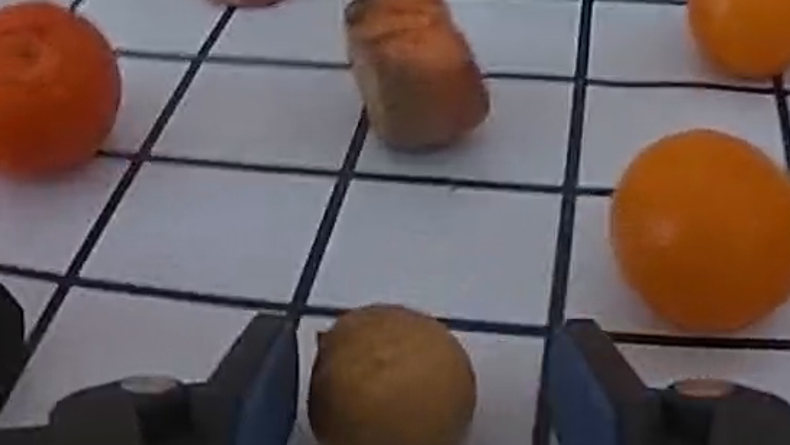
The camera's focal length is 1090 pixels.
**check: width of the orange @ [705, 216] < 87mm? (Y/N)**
Y

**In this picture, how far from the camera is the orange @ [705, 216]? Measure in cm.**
18cm

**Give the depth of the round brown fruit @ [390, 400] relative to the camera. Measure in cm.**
13cm

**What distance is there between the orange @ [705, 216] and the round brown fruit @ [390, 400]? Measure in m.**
0.07m

